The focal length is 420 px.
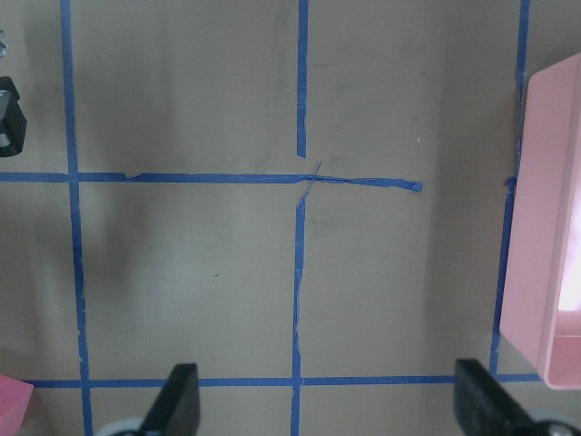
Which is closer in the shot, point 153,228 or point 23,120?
point 23,120

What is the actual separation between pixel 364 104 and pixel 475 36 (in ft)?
0.447

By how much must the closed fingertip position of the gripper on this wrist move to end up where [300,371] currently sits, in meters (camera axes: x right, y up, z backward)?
(-0.002, -0.119, -0.333)

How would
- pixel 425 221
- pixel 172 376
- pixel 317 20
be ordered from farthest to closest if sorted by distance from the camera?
pixel 425 221
pixel 317 20
pixel 172 376

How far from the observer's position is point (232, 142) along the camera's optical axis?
17.67 inches

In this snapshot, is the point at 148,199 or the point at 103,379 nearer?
the point at 148,199

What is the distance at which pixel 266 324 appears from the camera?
0.482 m

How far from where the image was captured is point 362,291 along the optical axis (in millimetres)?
482

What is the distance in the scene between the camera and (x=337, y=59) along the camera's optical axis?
0.441m

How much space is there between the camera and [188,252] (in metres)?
0.465

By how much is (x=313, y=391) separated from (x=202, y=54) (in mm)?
396

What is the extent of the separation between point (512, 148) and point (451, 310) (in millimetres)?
195

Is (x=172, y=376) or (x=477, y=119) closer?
(x=172, y=376)

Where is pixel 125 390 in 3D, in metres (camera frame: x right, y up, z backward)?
(-0.192, -0.197, -0.486)

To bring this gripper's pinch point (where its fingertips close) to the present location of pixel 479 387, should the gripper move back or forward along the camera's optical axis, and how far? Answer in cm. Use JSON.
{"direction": "back", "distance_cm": 3.5}

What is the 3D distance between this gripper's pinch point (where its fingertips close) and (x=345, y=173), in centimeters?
32.2

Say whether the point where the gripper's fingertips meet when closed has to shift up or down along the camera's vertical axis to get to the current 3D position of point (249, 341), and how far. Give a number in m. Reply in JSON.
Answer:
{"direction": "down", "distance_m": 0.083}

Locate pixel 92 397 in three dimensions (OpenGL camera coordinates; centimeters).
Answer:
(-23.0, -20.6, -48.6)

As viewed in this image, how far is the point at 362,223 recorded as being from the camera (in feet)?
1.541

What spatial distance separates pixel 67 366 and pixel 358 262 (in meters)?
0.351

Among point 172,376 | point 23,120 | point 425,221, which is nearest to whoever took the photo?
point 172,376

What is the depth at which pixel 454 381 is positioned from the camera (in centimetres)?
50.6

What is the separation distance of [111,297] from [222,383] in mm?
161

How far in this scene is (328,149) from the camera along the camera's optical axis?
45.5 centimetres

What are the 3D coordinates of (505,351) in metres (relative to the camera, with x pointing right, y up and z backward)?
(0.256, -0.159, -0.504)

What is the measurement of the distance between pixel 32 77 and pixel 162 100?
0.132m

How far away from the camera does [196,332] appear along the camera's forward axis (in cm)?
48.0
